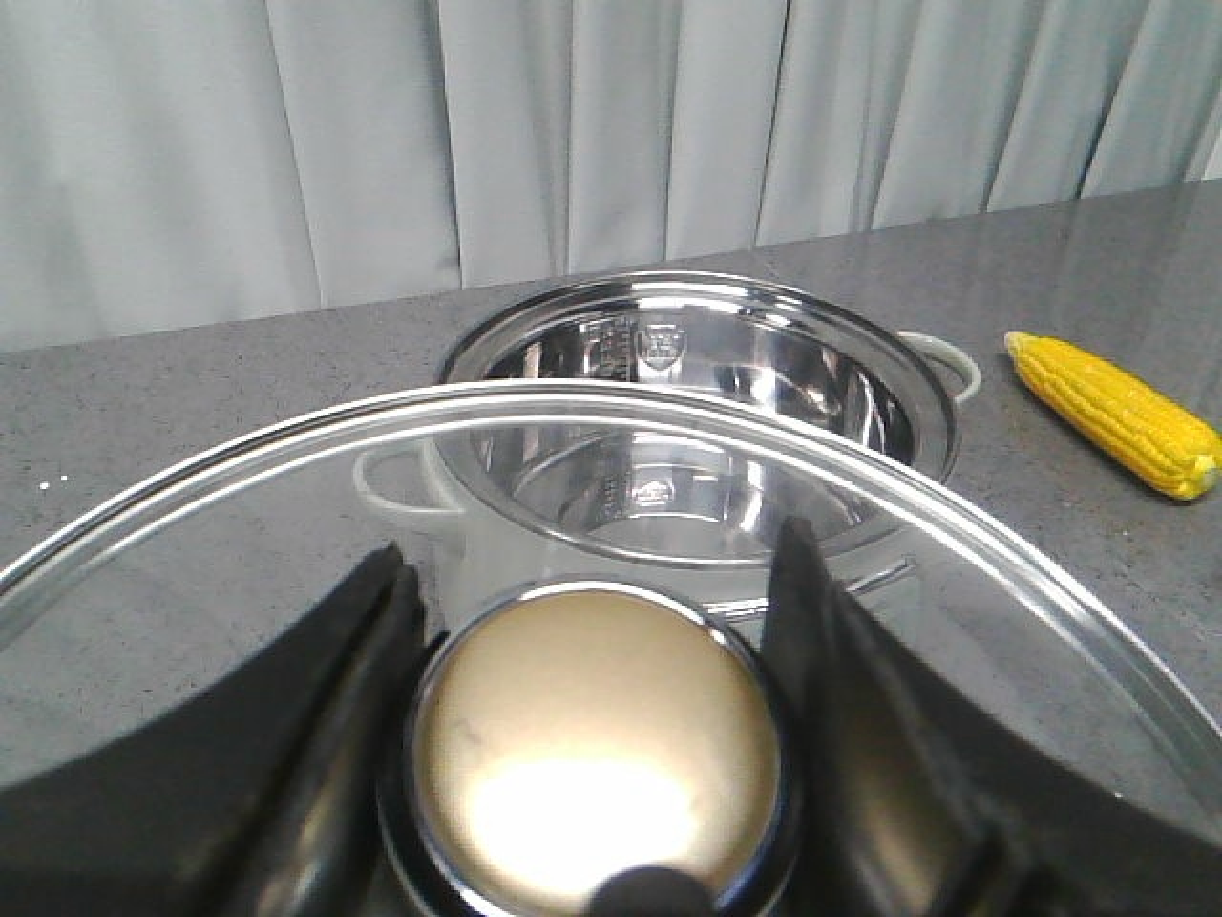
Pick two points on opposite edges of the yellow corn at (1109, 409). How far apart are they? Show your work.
True size ≈ 5.1 cm
Opposite edges: (1090, 439), (1133, 374)
Apparent size = √((1133 − 1090)² + (439 − 374)²) = 78 px
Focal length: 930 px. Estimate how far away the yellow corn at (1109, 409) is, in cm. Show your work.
Depth = focal length × true size / apparent size = 930 × 5.1 / 78 = 60.8 cm
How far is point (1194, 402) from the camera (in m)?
0.669
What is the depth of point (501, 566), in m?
0.378
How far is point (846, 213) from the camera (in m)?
0.904
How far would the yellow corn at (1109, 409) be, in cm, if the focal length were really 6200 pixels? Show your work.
Depth = focal length × true size / apparent size = 6200 × 5.1 / 78 = 405.4 cm
